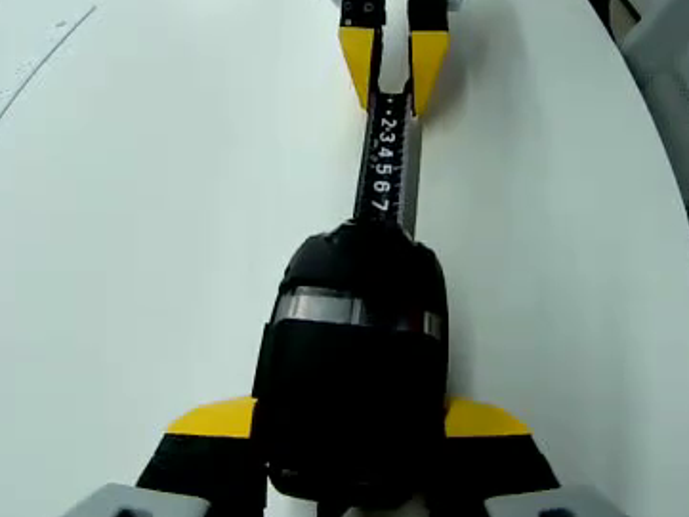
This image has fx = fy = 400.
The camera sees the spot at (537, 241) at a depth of 0.192 m.
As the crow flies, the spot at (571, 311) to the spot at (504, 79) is 0.171 m.
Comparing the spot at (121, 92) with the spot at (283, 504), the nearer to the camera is the spot at (283, 504).
